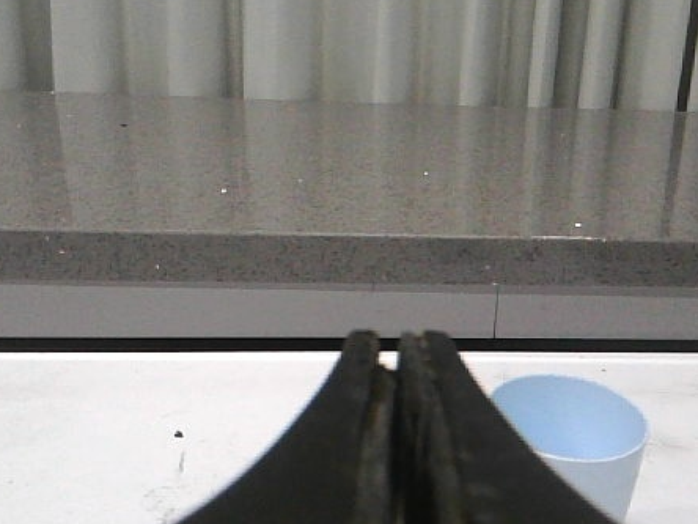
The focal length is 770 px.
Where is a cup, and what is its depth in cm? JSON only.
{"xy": [577, 441], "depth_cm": 40.5}
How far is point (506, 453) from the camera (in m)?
0.084
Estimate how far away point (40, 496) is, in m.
0.423
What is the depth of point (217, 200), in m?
0.647
